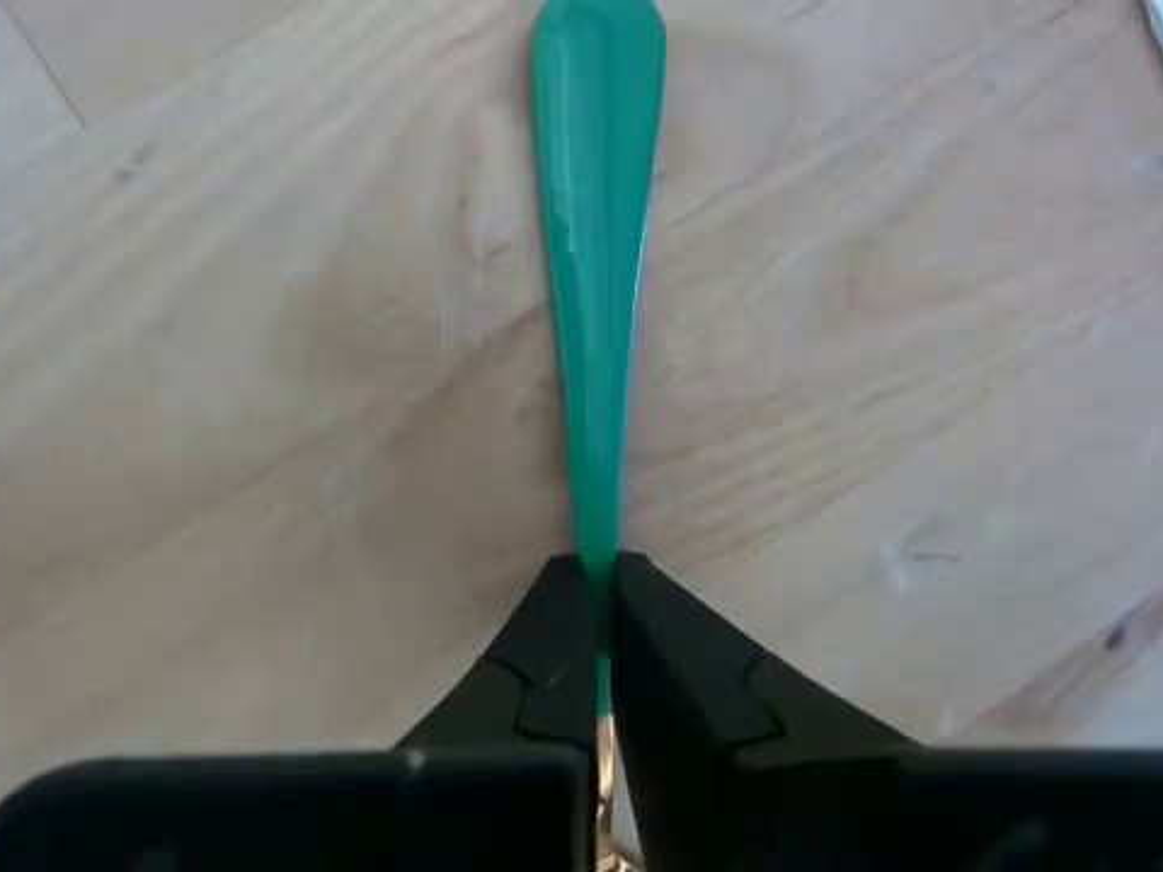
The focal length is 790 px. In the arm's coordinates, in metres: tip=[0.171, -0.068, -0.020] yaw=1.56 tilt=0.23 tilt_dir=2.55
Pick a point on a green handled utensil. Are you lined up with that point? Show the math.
Green handled utensil: at (599, 555)
Spot straight below the gripper: (590, 581)
Offset right in the picture ≈ -0.001 m
Offset up in the picture ≈ 0.006 m
Picture right, in the arm's axes = (cos(yaw), sin(yaw)) = (cos(1.56), sin(1.56)) = (0.011, 1.000)
Picture up, in the arm's axes = (-sin(yaw), cos(yaw)) = (-1.000, 0.011)
Move = offset right * picture right + offset up * picture up = -0.001 * (0.011, 1.000) + 0.006 * (-1.000, 0.011) = (-0.006, -0.001) m
Target = tip + move = (0.171, -0.068) + (-0.006, -0.001) = (0.165, -0.069) m
Length of the move = sqrt((-0.006)^2 + (-0.001)^2) = 0.006 m
Lined up (within 0.02 m)? 0.006 < 0.02, so yes
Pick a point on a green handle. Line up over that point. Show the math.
Green handle: at (599, 267)
Spot straight below the gripper: (590, 581)
Offset right in the picture ≈ -0.001 m
Offset up in the picture ≈ 0.042 m
Picture right, in the arm's axes = (cos(yaw), sin(yaw)) = (cos(1.56), sin(1.56)) = (0.011, 1.000)
Picture up, in the arm's axes = (-sin(yaw), cos(yaw)) = (-1.000, 0.011)
Move = offset right * picture right + offset up * picture up = -0.001 * (0.011, 1.000) + 0.042 * (-1.000, 0.011) = (-0.042, -0.001) m
Target = tip + move = (0.171, -0.068) + (-0.042, -0.001) = (0.129, -0.069) m
Length of the move = sqrt((-0.042)^2 + (-0.001)^2) = 0.042 m
Lined up before moving (within 0.02 m)? 0.042 >= 0.02, so no
